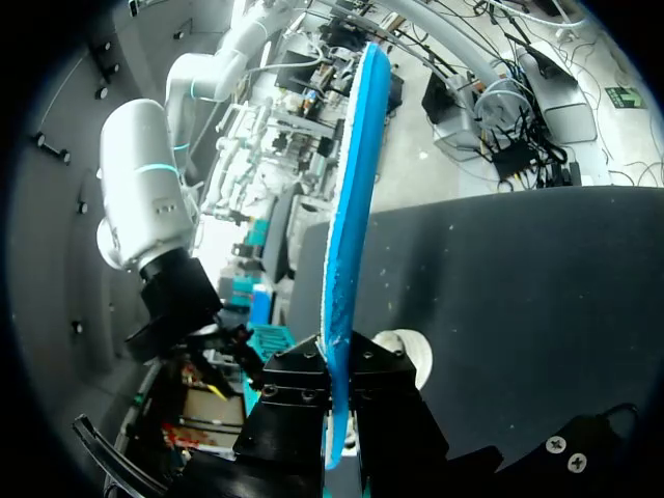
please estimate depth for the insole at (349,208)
6.4 cm.

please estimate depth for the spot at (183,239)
17.5 cm.

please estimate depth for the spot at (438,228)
25.8 cm.

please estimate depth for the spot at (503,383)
13.2 cm.

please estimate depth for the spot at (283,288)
147.3 cm.

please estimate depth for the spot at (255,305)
151.1 cm.

